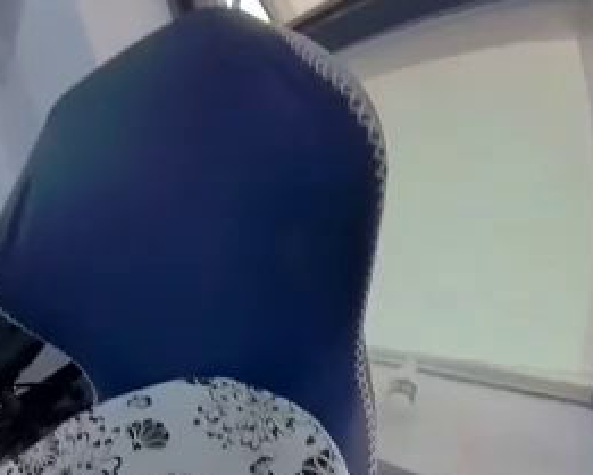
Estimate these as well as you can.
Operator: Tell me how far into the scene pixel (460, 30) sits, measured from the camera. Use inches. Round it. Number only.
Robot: 23
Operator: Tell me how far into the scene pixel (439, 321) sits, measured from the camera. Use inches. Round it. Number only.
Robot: 31
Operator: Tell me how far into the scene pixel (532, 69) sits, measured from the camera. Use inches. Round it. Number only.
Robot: 21
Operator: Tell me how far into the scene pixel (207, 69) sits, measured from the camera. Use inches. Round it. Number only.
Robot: 11
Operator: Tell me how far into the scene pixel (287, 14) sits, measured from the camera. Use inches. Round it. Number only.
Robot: 39
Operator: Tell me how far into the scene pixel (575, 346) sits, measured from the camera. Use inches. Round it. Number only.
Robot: 24
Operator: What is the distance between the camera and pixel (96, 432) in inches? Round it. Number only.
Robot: 11
